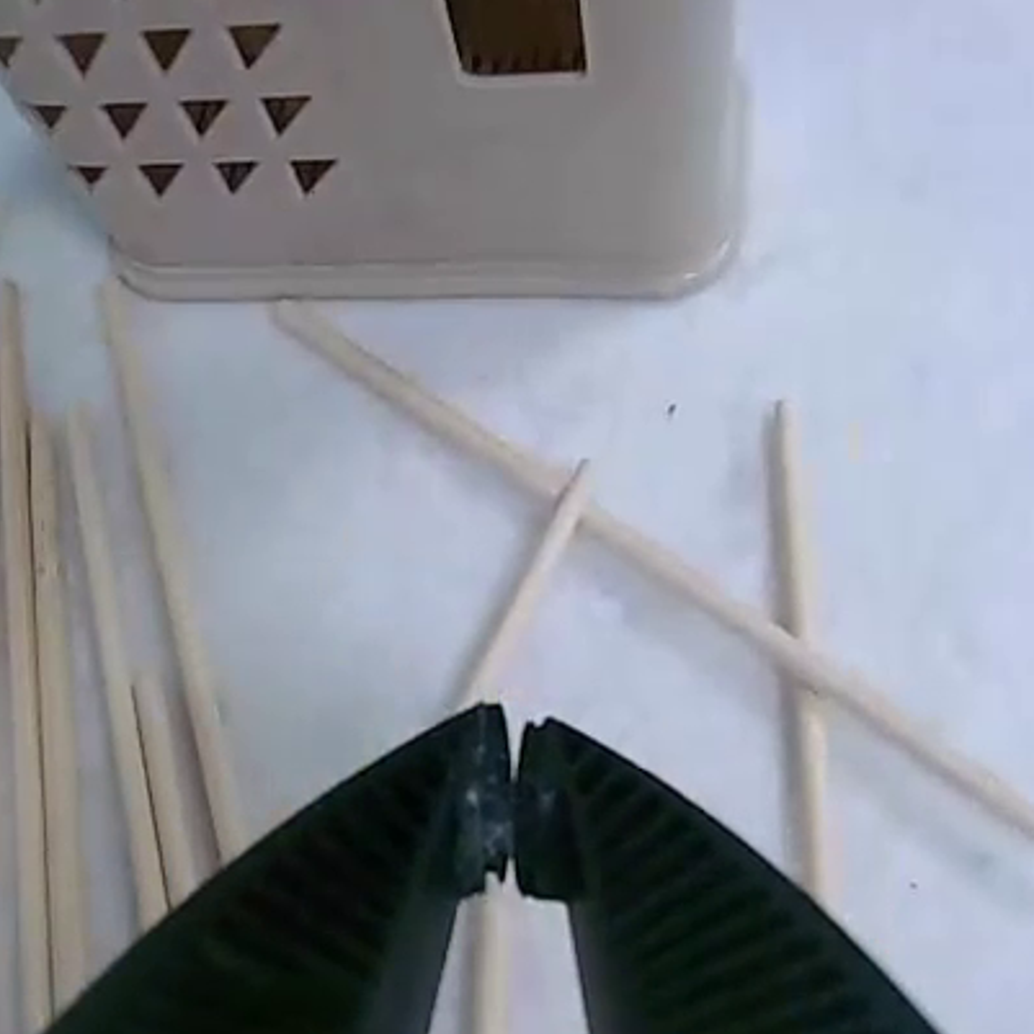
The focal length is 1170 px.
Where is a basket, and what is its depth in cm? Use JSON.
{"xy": [380, 140], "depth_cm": 22.7}
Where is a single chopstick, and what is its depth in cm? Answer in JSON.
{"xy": [535, 565], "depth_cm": 23.2}
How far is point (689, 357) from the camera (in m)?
0.249
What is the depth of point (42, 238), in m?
0.298
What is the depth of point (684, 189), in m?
0.233
